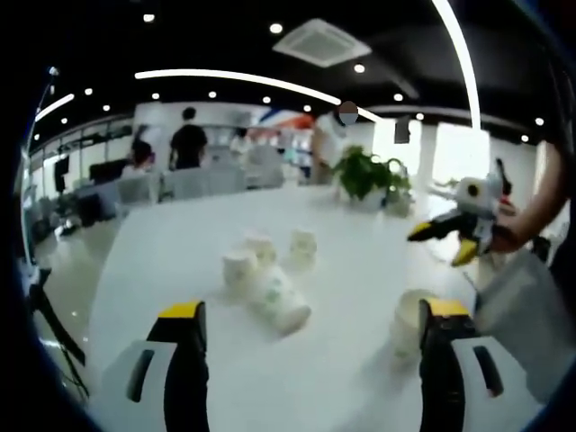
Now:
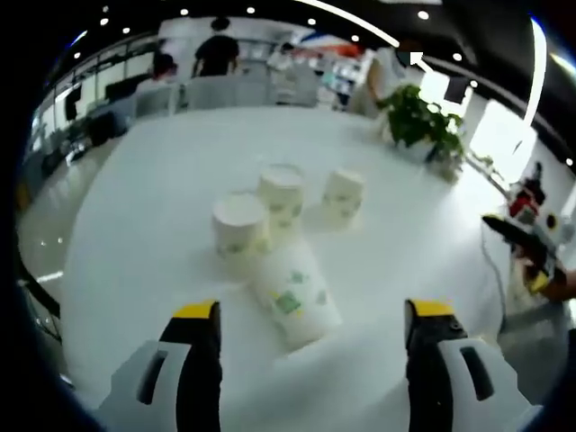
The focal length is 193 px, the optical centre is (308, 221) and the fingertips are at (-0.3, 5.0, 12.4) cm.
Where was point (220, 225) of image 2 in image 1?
[228, 261]
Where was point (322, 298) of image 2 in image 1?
[293, 293]
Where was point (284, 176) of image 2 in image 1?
[260, 236]
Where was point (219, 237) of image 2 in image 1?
[227, 268]
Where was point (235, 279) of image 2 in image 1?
[238, 301]
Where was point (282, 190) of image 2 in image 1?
[261, 243]
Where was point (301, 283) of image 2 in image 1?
[279, 284]
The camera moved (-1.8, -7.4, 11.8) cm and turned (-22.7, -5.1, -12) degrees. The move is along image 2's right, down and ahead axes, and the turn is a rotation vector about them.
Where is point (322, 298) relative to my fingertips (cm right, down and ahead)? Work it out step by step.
Match in image 1: (293, 293)
Lens distortion: small
With the camera's turn undone = (293, 293) rotated by (22.7, 5.1, 12) degrees = (305, 211)
Disparity in y = 211 − 298 = -87 px
Pixels from centre = 211 − 221 = -10 px
Depth = (focal length × move down − pixels from centre × move ahead) ÷ disparity = (193 × (-7.4) − (-10) × 11.8) ÷ (-87) = (-1428.2 − (-118)) ÷ (-87) = -1310.2 ÷ (-87) = 15.1 cm
Right of the camera ≈ 1.2 cm
Down from the camera ≈ 6.4 cm
From the fingertips = (right, down, depth) − fingertips = (1.2, 6.4, 15.1) − (-0.3, 5.0, 12.4) = (1.5, 1.4, 2.7) cm
Between the fingers? no
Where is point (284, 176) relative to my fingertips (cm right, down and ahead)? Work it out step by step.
Match in image 1: (260, 236)
Lens distortion: small
With the camera's turn undone = (260, 236) rotated by (22.7, 5.1, 12) degrees = (282, 149)
Disparity in y = 149 − 176 = -27 px
Pixels from centre = 149 − 221 = -72 px
Depth = (focal length × move down − pixels from centre × move ahead) ÷ disparity = (193 × (-7.4) − (-72) × 11.8) ÷ (-27) = (-1428.2 − (-849.6)) ÷ (-27) = -578.6 ÷ (-27) = 21.4 cm
Right of the camera = (x − centre x) × depth ÷ focal length = (284 − 308) × 21.4 ÷ 193 = -2.7 cm
Down from the camera = (y − centre y) × depth ÷ focal length = (176 − 221) × 21.4 ÷ 193 = -5.0 cm
From the fingertips = (right, down, depth) − fingertips = (-2.7, -5.0, 21.4) − (-0.3, 5.0, 12.4) = (-2.4, -10.0, 9.0) cm
Between the fingers? no
